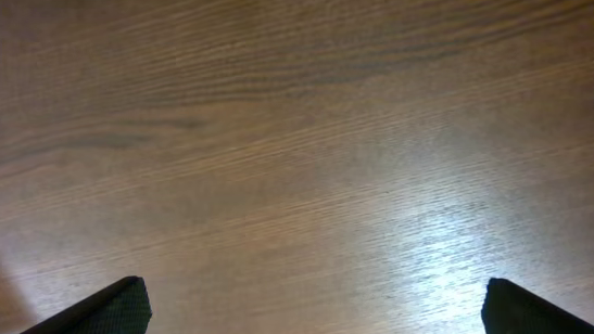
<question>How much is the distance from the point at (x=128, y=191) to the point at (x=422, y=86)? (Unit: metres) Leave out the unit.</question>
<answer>0.208</answer>
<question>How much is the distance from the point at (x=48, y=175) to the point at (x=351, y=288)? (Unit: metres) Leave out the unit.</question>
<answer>0.228</answer>
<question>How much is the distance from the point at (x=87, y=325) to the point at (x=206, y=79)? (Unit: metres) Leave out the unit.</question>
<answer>0.172</answer>
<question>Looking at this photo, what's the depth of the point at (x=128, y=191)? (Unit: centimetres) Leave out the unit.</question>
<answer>24.6</answer>
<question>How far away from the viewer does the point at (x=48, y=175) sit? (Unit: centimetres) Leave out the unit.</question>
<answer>24.4</answer>
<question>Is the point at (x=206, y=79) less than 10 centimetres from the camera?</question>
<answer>No</answer>
